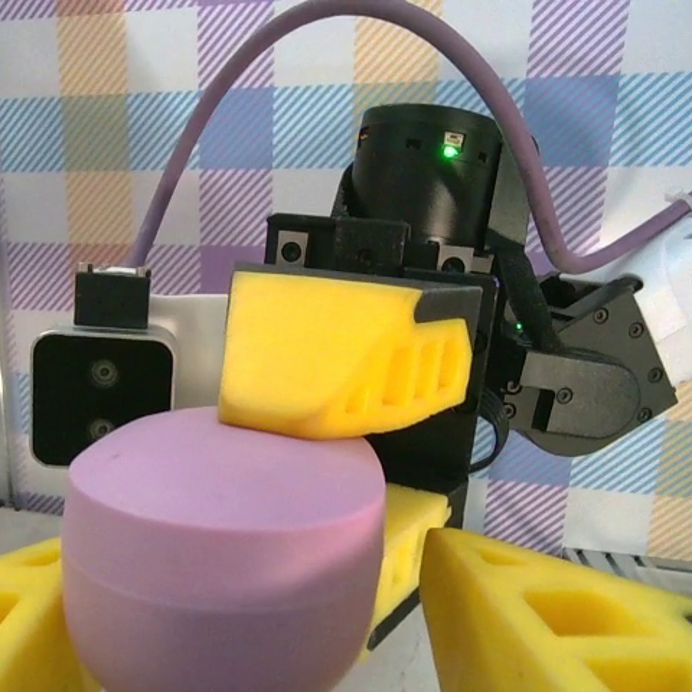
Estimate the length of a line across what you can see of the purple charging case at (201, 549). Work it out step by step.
Physical size ≈ 3.9 cm
Edge pixels: (62, 549), (382, 549)
Size in the image = 382 − 62 = 320 px
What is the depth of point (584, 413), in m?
0.211
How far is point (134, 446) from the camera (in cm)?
7.7
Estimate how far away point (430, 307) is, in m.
0.098
